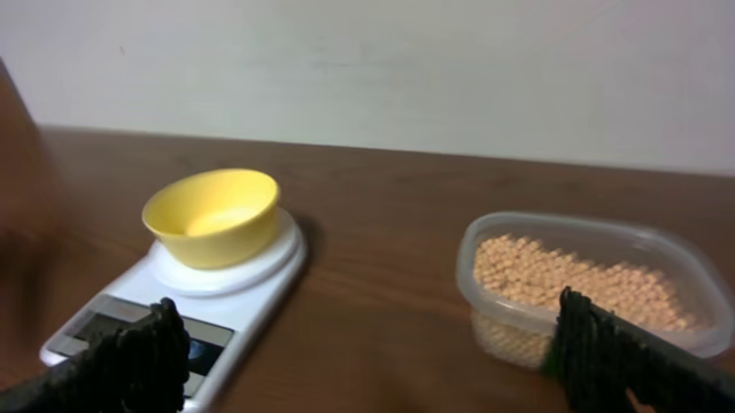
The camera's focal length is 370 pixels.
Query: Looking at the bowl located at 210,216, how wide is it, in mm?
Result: 114 millimetres
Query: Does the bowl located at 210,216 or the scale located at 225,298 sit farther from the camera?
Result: the bowl
